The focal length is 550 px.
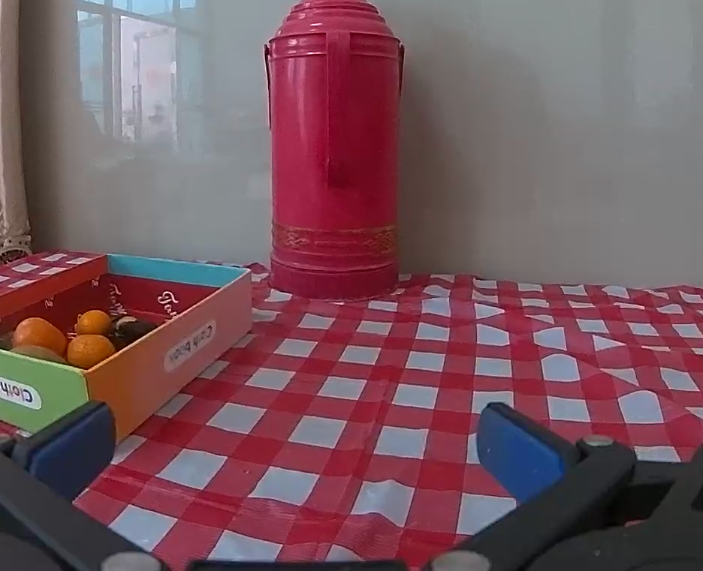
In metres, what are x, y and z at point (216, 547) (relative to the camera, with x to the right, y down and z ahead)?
(-0.056, 0.114, 0.218)

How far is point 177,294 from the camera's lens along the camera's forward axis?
0.481 m

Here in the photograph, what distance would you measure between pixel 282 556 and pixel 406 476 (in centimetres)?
8.5

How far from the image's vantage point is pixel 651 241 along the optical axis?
1.969ft

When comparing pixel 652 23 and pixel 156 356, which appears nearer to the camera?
pixel 156 356

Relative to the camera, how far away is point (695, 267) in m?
0.594

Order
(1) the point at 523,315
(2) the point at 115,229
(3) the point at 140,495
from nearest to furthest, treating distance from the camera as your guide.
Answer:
(3) the point at 140,495, (1) the point at 523,315, (2) the point at 115,229

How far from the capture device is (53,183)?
75.5 cm

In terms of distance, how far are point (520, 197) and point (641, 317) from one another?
0.663 ft

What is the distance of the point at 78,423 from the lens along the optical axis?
10.1 centimetres

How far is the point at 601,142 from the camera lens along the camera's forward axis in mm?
587

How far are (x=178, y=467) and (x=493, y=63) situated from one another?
1.757 feet

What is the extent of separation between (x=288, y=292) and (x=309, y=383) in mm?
197

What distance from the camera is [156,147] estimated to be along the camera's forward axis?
705mm

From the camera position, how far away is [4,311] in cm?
36.7

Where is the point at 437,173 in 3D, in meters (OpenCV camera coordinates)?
(0.101, -0.129, 0.638)

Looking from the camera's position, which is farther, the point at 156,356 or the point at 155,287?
the point at 155,287

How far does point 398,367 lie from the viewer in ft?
1.336

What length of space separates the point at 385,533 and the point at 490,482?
68mm

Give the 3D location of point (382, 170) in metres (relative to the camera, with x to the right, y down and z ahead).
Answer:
(0.031, -0.112, 0.542)

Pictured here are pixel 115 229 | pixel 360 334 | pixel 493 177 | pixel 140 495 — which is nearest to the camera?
pixel 140 495

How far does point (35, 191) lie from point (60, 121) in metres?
0.122
